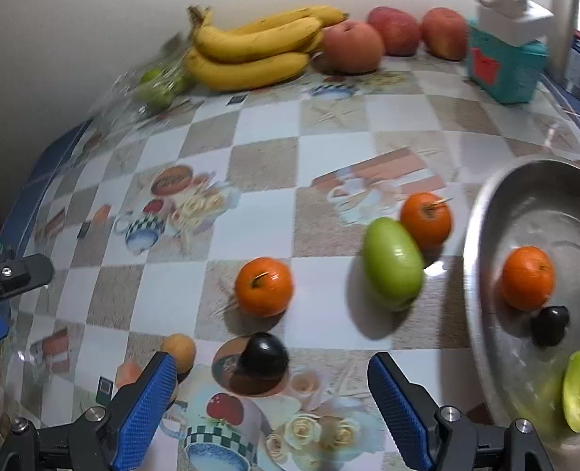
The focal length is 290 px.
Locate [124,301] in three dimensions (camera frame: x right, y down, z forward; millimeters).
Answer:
(-143, 53, 214)

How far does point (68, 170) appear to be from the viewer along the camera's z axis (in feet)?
1.255

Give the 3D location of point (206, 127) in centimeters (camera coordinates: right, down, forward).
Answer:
(-9.2, -12.5, 30.1)

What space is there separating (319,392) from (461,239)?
138mm

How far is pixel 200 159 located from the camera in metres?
0.275

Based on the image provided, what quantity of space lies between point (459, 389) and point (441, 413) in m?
0.091

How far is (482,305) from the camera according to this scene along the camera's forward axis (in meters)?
0.132

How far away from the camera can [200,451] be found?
13.9 cm

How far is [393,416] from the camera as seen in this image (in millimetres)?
78

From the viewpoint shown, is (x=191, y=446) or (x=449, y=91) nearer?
(x=191, y=446)

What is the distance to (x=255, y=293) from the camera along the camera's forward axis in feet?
0.525

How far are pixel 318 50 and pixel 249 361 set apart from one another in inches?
14.83

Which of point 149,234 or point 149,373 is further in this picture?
point 149,234

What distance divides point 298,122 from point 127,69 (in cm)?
40.9

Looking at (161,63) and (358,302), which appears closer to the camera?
(358,302)

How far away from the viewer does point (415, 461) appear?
0.055 meters

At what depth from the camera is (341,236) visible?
196 millimetres

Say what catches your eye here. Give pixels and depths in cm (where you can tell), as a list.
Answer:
- teal box (506, 68)
- dark plum (263, 353): 14.7 cm
- green mango (393, 263): 14.3 cm
- steel bowl (482, 239): 14.4 cm
